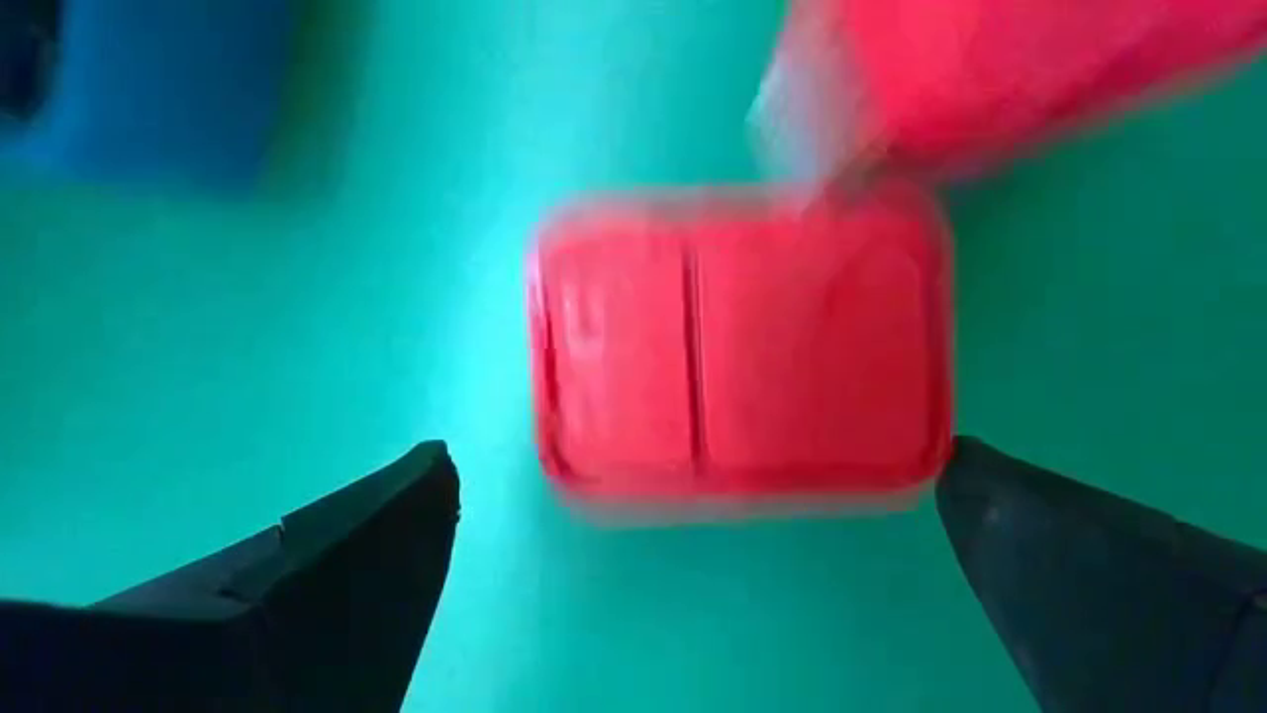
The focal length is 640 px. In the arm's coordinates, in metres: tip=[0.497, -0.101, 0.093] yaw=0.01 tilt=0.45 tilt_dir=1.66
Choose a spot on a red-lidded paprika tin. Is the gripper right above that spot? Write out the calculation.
Red-lidded paprika tin: pixel (741, 341)
Where the gripper would land: (698, 474)
Offset right in the image ≈ 0.005 m
Offset up in the image ≈ 0.020 m
Image right, in the arm's axes = (cos(yaw), sin(yaw)) = (cos(0.01), sin(0.01)) = (1.000, 0.010)
Image up, in the arm's axes = (-sin(yaw), cos(yaw)) = (-0.010, 1.000)
Move = offset right × image right + offset up × image up = 0.005 × (1.000, 0.010) + 0.020 × (-0.010, 1.000) = (0.005, 0.020) m
Goal = tip + move = (0.497, -0.101) + (0.005, 0.020) = (0.502, -0.081) m
Distance to move = √(0.005² + 0.020²) = 0.021 m
Lined up (within 0.02 m)? 0.021 ≥ 0.02, so no
